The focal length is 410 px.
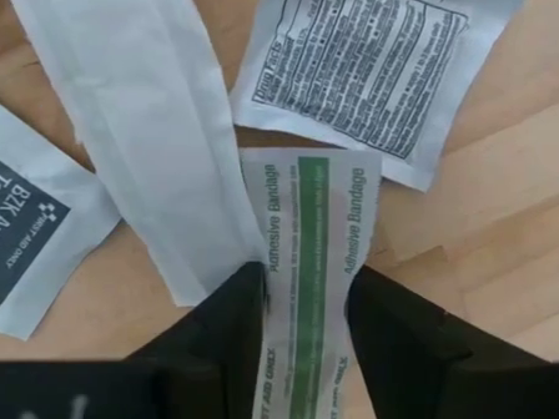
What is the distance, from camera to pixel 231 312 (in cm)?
7.4

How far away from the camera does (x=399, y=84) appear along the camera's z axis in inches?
3.54

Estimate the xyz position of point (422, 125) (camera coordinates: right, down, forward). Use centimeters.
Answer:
(3.3, -1.9, 9.4)

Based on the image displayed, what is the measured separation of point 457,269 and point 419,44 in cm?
5.8

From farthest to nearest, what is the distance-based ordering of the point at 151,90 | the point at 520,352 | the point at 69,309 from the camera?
1. the point at 69,309
2. the point at 151,90
3. the point at 520,352

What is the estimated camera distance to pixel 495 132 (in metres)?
0.097

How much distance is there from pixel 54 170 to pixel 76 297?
0.035m

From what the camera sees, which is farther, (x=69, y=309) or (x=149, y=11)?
(x=69, y=309)

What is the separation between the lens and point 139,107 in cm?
8.7

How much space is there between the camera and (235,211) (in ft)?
0.316

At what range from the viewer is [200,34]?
0.276ft

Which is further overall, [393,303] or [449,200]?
[449,200]

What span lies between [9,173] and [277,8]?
2.80 inches

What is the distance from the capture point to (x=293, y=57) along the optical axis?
0.285 feet

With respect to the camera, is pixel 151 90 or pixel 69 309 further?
pixel 69 309

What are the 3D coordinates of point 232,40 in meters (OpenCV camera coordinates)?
(-0.010, -0.037, 0.088)

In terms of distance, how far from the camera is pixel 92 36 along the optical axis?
0.268 ft

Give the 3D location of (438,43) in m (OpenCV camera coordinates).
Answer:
(0.034, -0.036, 0.088)

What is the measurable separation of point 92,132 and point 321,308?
71 mm

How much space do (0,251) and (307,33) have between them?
0.293ft

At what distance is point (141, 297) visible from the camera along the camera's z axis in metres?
0.106

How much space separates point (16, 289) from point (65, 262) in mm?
15

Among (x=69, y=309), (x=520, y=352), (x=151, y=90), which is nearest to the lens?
(x=520, y=352)
